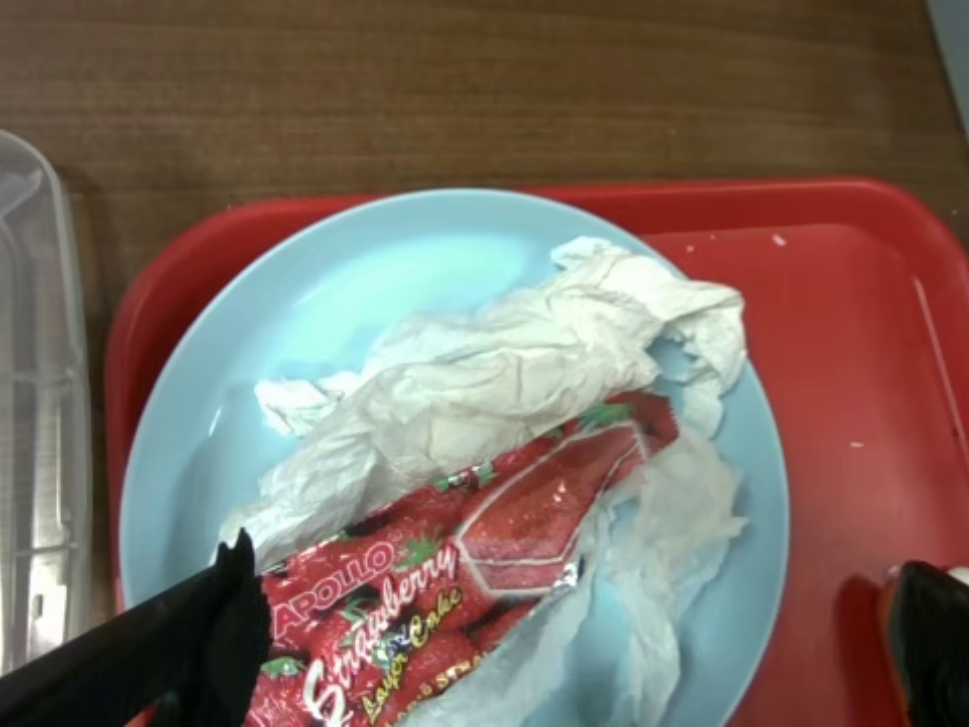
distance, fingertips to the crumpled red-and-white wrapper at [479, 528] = 3 inches
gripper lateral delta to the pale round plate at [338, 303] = 3 inches left
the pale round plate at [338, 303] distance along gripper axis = 4 inches
